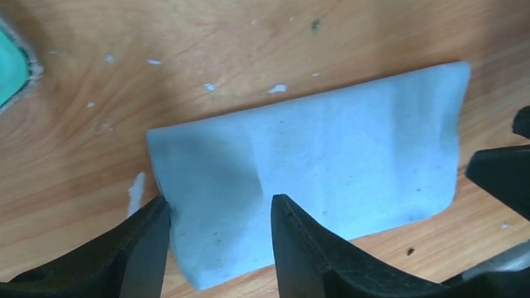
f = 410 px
Query: What lateral correction lines the TCP up with the light-blue cloth at pixel (350, 148) (inches)? Reply in plain English.
Result: The left/right gap between the gripper fingers and the light-blue cloth at pixel (350, 148) measures 2.1 in to the right.
Query: I'd like the distance from the camera to the light-blue cloth at pixel (350, 148). Use inches. Reply in plain English.
Result: The z-distance from the camera to the light-blue cloth at pixel (350, 148) is 6.6 in.
